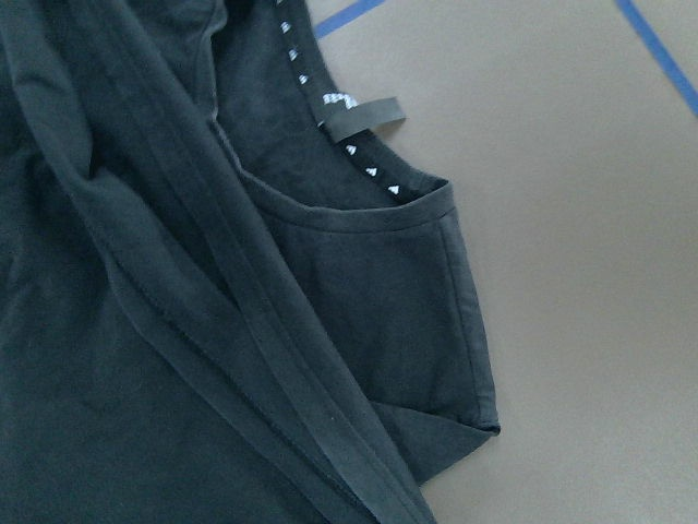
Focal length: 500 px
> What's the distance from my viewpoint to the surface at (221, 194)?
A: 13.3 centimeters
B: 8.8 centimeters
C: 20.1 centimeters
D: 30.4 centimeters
D
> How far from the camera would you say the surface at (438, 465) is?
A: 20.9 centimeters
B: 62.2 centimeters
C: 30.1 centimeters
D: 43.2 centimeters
C
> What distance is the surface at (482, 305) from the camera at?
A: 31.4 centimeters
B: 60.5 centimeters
A
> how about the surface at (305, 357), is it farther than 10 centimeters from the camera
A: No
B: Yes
B
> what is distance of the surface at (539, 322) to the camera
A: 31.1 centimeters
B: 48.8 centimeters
A
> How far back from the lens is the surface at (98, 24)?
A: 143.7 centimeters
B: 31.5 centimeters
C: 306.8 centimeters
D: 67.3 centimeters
B
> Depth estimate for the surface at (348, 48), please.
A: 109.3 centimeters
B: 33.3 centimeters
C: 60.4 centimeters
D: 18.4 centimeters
B
